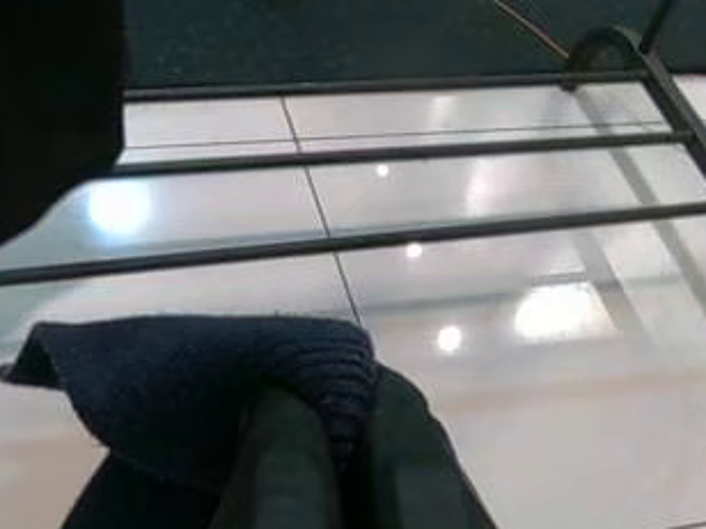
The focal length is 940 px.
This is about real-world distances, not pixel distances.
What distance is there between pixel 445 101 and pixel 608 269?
0.960 feet

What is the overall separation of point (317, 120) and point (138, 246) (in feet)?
0.954

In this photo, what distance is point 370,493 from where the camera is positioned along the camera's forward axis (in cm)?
7.8

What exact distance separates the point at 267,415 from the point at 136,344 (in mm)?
29

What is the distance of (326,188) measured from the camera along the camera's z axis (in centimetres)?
104.3

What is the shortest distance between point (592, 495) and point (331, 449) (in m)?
0.841

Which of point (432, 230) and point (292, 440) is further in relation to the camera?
point (432, 230)

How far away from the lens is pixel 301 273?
0.959 m

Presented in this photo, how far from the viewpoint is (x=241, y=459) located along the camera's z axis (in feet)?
0.262

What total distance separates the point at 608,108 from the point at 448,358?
48.2 centimetres

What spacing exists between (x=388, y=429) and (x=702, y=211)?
0.955 metres

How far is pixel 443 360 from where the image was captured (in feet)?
3.047

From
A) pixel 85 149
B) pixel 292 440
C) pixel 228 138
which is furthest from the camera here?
pixel 228 138

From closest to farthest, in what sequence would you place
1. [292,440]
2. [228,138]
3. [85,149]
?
[292,440]
[85,149]
[228,138]

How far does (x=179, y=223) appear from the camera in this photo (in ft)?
3.169

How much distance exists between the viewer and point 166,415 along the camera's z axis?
4.10 inches

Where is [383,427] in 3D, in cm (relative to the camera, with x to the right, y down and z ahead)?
(0.3, 1.5, 8.5)

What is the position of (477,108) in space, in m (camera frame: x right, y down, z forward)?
(0.153, -0.194, 1.181)

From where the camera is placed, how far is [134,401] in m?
0.106

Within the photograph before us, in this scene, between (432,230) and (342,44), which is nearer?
(432,230)

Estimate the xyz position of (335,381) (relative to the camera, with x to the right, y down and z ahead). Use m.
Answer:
(-0.002, 0.011, 0.089)

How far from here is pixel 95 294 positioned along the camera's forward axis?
88.8 centimetres

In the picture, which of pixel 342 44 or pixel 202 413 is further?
pixel 342 44
